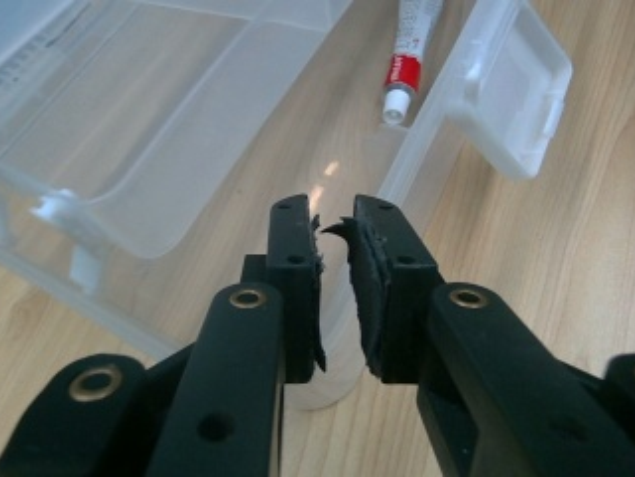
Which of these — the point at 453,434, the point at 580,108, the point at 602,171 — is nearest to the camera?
the point at 453,434

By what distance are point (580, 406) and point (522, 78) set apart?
0.166 metres

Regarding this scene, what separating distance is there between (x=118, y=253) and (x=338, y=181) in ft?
0.480

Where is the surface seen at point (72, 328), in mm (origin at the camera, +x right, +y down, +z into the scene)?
(-146, 54, 250)

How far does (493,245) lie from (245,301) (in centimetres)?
17.9

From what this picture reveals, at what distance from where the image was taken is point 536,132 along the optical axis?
18.4cm

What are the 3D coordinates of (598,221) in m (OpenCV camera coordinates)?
(0.140, -0.008, 0.220)

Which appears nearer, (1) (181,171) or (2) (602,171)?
(2) (602,171)

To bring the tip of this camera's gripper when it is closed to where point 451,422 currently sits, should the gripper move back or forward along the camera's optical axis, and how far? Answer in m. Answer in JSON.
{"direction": "back", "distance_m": 0.038}

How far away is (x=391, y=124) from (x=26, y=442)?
258 mm

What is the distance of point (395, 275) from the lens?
0.265ft

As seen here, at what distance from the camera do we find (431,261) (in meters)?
0.083

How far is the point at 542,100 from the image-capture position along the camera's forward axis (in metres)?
0.189

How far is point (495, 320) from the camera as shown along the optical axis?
70 millimetres

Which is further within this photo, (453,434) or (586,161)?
(586,161)

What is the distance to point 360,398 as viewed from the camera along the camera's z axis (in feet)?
0.661

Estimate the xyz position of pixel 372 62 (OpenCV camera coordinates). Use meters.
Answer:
(0.038, -0.124, 0.305)

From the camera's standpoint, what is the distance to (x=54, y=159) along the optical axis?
32.3 centimetres

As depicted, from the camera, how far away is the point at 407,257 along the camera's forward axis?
8.4 centimetres

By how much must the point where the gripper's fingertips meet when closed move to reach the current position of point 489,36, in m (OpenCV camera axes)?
(0.057, -0.076, 0.047)

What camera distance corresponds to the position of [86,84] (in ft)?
1.183

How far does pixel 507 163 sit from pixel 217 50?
26.3 centimetres

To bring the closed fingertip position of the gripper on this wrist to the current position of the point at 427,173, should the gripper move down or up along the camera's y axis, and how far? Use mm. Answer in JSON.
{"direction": "up", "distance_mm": 39}

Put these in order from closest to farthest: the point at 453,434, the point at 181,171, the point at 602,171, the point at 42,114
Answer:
the point at 453,434, the point at 602,171, the point at 181,171, the point at 42,114

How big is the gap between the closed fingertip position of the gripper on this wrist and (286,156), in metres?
0.178

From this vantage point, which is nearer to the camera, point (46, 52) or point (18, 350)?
point (18, 350)

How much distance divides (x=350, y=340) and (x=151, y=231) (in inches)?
5.73
